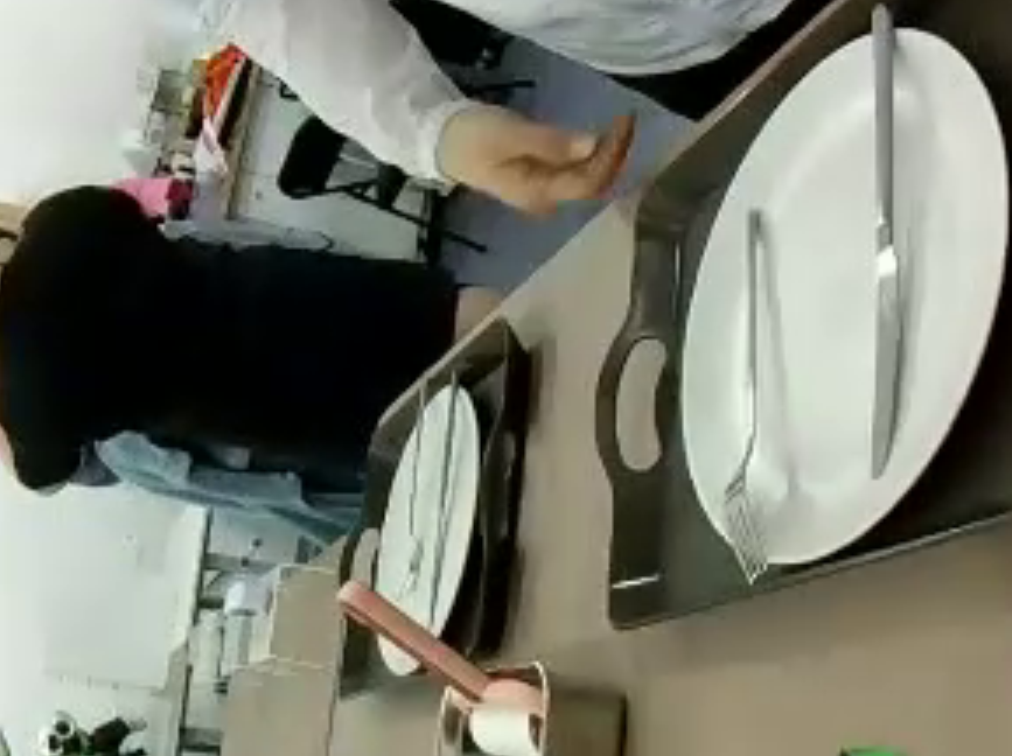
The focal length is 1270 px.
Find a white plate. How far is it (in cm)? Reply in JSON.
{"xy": [807, 169], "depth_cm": 64.9}
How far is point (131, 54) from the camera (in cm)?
479.3
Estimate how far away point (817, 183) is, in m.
0.641
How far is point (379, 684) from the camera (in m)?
1.207
